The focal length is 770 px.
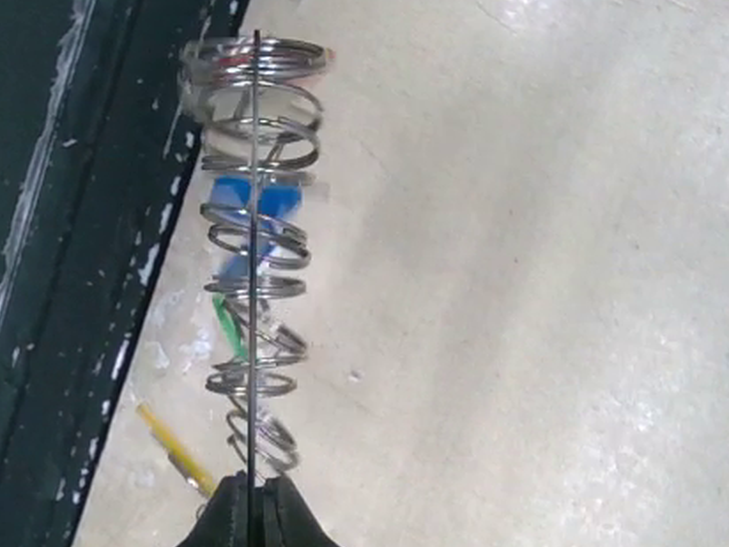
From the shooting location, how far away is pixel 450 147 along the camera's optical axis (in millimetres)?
330

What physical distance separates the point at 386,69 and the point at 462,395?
141 millimetres

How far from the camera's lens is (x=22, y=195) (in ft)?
1.078

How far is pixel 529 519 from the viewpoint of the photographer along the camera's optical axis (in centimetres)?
34.0

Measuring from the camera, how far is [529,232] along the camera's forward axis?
33.2cm

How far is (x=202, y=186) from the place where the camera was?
0.335 m

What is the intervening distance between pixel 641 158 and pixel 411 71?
0.099 meters

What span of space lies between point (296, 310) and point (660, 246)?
0.152 metres

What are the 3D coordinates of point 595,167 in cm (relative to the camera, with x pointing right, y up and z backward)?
(9.2, 4.2, -32.9)

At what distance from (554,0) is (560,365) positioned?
14.8 centimetres

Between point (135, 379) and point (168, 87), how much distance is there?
13.1 cm

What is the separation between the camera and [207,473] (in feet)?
1.125

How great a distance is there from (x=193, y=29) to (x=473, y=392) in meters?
0.196

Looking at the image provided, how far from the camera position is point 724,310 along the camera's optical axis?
33.2 centimetres

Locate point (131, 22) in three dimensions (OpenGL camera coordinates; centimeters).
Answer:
(-10.0, 10.7, -32.5)

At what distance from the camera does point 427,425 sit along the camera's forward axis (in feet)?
1.110

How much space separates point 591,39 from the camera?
32.6 cm

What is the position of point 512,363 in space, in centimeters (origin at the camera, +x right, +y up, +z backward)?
(6.2, -3.9, -33.6)
